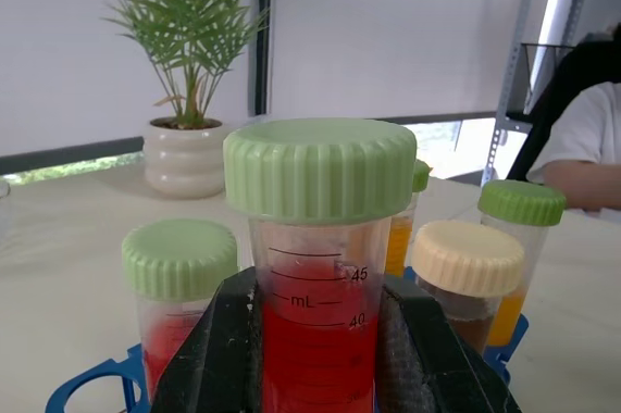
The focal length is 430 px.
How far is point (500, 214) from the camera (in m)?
0.19
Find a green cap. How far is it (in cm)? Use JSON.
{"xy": [318, 172], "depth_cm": 6.2}
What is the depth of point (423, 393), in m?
0.06
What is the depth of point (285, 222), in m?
0.07
